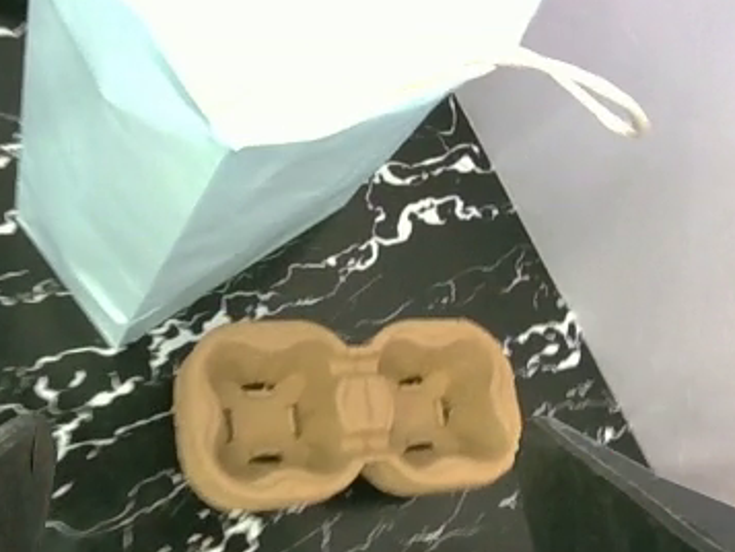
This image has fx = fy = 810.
Q1. Quick check: how far is point column 666, row 363 from point column 602, row 435? I need it in centimeters. Reply in plain English.
A1. Close to 7.6 centimetres.

Q2. Quick check: how far is point column 122, row 336 from point column 184, row 456? I need it in centimeters. Reply in plain English.
A2. Close to 8.8 centimetres.

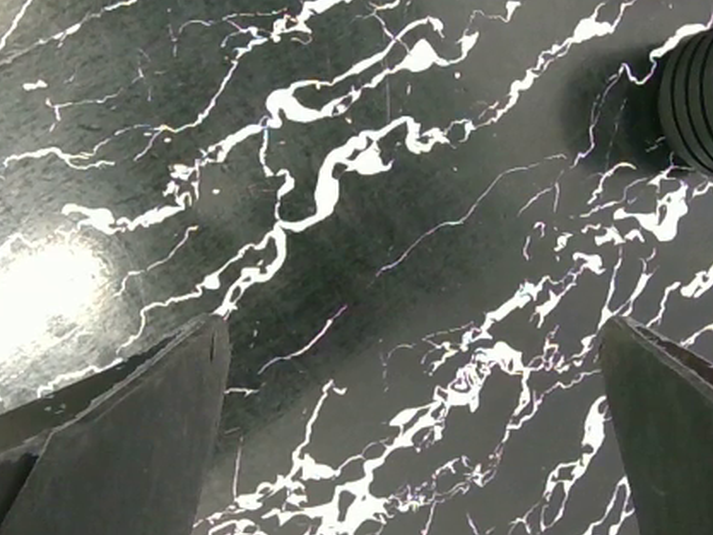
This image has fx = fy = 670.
Q3. Quick check: how far is point column 45, row 446 from point column 508, row 337? I need it in centimeters. Reply in plain English.
A3. Close to 32.3 centimetres.

Q4. Quick check: how far is point column 113, row 493 from point column 624, row 241? I need it in centimeters. Reply in plain English.
A4. Close to 36.2 centimetres.

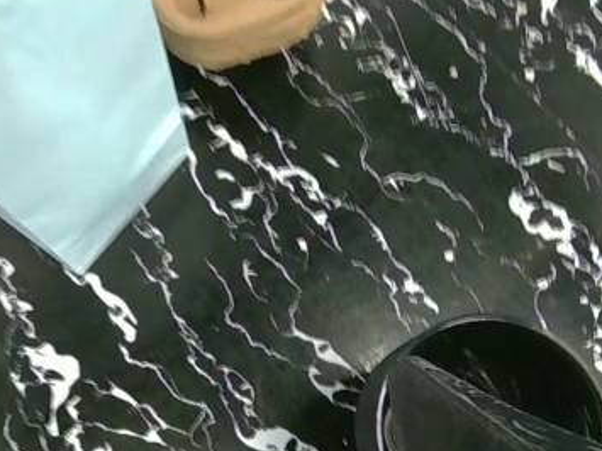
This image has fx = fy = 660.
Q5. Quick check: how far is point column 528, row 402 from point column 351, row 382? I need it in centimeters. Reply in plain English.
A5. Close to 12.3 centimetres.

Q6. Quick check: how far is point column 482, row 412 from point column 492, row 289? I need it in centimeters. Reply in plain English.
A6. Close to 32.4 centimetres.

